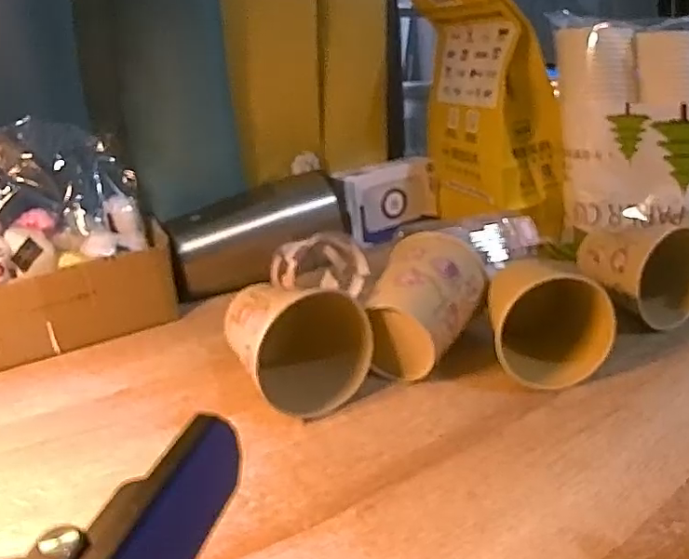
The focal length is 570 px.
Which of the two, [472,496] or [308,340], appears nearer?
[472,496]

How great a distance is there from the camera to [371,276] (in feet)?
1.505

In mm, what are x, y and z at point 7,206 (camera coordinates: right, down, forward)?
(-281, -55, 409)

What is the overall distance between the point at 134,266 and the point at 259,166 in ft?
0.557

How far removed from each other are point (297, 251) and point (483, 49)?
0.259 meters

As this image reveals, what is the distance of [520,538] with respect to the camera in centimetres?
21.1

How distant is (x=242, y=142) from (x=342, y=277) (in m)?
0.176

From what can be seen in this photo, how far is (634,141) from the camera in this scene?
1.347ft

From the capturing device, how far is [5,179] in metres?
0.411

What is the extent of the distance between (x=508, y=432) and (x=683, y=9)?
1165 millimetres

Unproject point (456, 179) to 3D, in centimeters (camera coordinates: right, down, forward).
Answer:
(11.2, -10.1, 56.4)

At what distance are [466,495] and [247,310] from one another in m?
0.162

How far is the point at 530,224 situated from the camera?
0.422m

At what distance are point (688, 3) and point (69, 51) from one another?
47.16 inches

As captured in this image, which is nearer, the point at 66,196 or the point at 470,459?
the point at 470,459

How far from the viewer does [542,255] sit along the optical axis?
1.639ft

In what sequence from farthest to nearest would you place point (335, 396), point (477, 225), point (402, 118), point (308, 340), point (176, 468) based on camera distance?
1. point (402, 118)
2. point (477, 225)
3. point (308, 340)
4. point (335, 396)
5. point (176, 468)

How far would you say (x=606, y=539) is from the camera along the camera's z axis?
7.79 inches

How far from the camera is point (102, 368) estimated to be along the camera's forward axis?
15.27 inches

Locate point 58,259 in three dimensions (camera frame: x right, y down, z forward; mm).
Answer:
(-227, -14, 409)

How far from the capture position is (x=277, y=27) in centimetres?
47.7

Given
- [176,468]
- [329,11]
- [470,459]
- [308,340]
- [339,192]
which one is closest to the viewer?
[176,468]

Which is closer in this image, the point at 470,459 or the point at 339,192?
the point at 470,459
